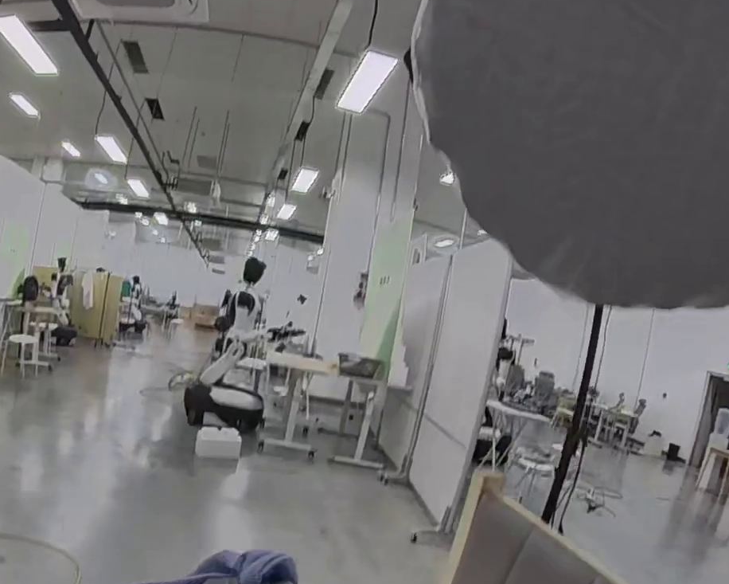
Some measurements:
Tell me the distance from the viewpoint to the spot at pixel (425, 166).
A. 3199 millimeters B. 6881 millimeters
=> B
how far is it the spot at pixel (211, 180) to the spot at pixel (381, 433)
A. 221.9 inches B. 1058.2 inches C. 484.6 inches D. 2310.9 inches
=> A
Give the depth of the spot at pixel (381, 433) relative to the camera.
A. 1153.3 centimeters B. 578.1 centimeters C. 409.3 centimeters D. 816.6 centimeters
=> C
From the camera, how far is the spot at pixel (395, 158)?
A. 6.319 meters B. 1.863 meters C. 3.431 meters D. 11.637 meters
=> A
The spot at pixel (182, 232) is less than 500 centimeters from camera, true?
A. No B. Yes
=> A
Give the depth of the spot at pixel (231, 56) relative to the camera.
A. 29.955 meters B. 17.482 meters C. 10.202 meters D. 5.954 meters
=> D
